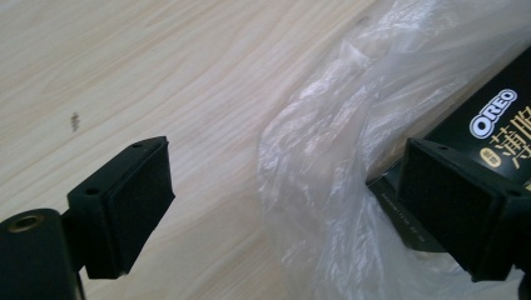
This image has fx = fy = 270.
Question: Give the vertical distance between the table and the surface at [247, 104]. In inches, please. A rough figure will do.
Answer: 0

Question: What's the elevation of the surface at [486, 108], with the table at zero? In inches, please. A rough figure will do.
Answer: 2

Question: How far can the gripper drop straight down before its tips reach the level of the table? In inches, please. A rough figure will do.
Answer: 4

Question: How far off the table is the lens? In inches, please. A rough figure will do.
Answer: 8

